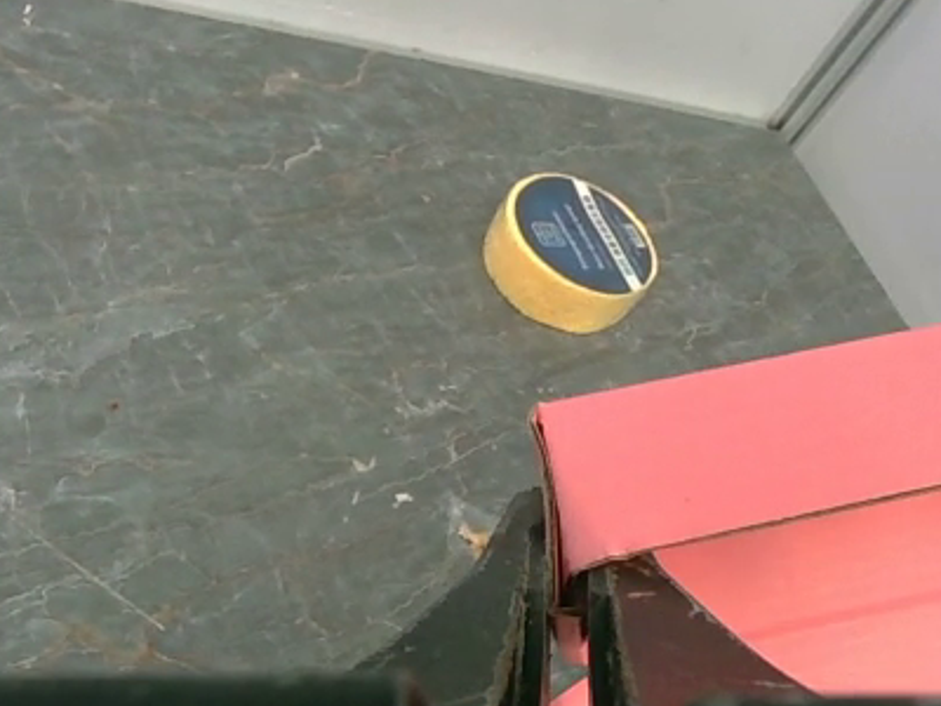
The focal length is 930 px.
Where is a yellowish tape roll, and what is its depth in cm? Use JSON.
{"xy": [568, 255], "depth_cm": 54.6}
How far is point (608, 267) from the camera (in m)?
0.56
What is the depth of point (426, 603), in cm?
41.2
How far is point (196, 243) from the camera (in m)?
0.47
